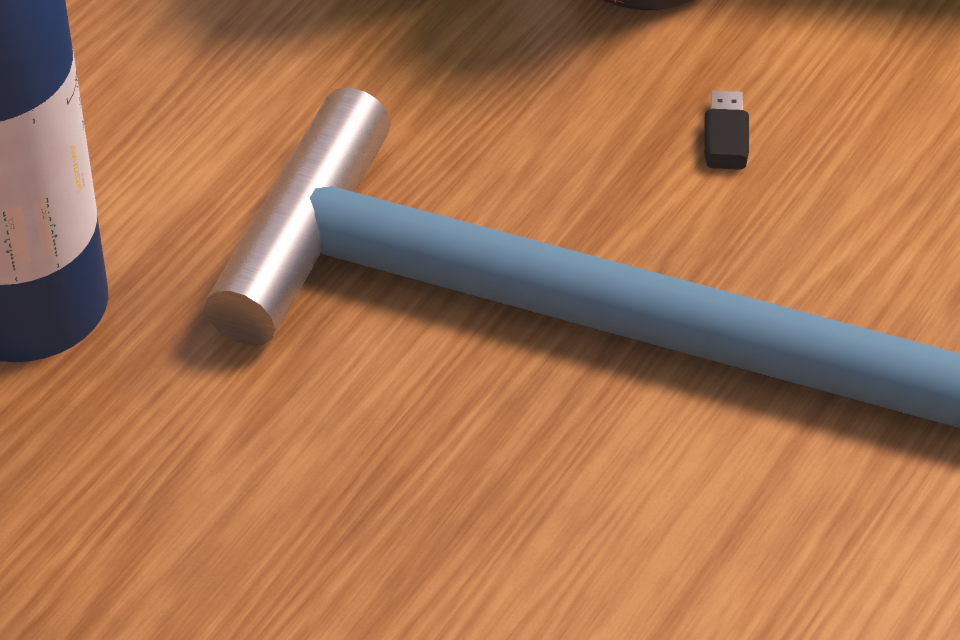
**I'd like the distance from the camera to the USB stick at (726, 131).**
101.6 centimeters

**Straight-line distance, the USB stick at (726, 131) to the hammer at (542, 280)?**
11.5 centimeters

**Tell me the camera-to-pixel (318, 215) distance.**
96.6 centimeters

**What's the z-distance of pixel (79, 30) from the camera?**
106.6 centimeters

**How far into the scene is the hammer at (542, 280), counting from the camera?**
94.6 centimeters

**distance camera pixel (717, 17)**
107.2 centimeters

